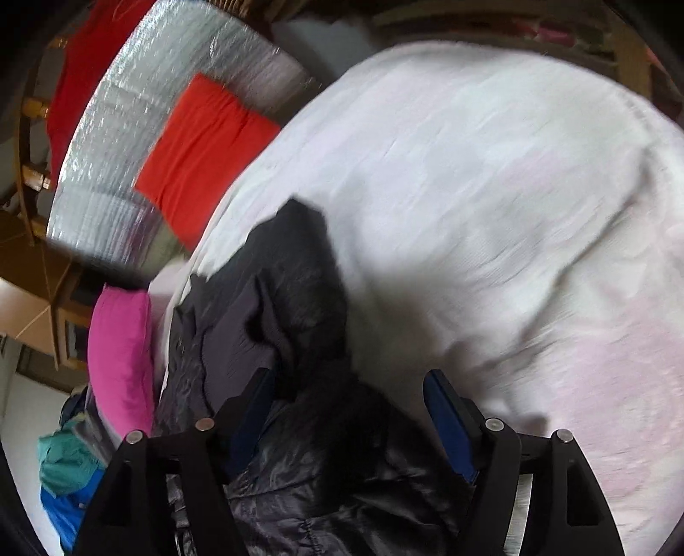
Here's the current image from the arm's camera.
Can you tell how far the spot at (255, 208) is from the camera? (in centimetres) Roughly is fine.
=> About 33 centimetres
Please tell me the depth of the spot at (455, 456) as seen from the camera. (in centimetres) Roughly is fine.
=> About 7 centimetres
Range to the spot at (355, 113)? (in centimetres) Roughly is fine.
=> About 24 centimetres
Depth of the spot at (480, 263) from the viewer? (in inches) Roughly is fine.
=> About 5 inches
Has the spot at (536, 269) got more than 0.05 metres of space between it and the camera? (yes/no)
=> Yes
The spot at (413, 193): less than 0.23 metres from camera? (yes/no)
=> Yes
